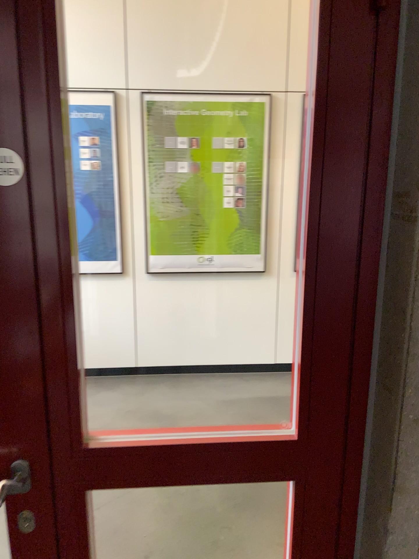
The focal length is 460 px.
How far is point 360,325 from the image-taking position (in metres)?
0.85

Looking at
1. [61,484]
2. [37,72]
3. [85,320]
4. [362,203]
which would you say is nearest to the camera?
[37,72]

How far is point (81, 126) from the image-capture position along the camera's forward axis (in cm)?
330

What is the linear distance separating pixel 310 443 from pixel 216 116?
283 cm

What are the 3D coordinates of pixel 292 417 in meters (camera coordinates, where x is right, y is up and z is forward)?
(0.17, -0.29, 0.93)

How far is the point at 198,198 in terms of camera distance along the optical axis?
344 cm

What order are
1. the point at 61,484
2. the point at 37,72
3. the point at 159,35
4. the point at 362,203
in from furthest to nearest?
the point at 159,35 > the point at 61,484 > the point at 362,203 > the point at 37,72

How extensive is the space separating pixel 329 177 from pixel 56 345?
0.55 metres

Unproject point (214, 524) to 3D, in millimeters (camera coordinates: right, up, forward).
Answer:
(24, -1157, 2145)

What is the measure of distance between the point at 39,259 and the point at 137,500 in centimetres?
187

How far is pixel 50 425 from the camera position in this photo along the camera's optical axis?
2.82 feet

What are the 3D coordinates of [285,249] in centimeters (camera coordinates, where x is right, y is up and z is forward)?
(61, 19, 367)

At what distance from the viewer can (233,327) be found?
371 centimetres

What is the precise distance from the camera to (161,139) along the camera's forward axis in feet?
11.0

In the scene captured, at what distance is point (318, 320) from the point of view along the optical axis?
0.84 meters

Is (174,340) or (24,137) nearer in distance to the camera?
(24,137)

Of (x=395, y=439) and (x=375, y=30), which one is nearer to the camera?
(x=375, y=30)

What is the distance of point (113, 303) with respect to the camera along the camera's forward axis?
140 inches

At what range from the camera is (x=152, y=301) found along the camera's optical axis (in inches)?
134

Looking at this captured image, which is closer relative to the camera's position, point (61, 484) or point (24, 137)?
point (24, 137)

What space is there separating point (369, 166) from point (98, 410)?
2805mm

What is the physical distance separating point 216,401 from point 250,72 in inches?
92.4

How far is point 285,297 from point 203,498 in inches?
72.0
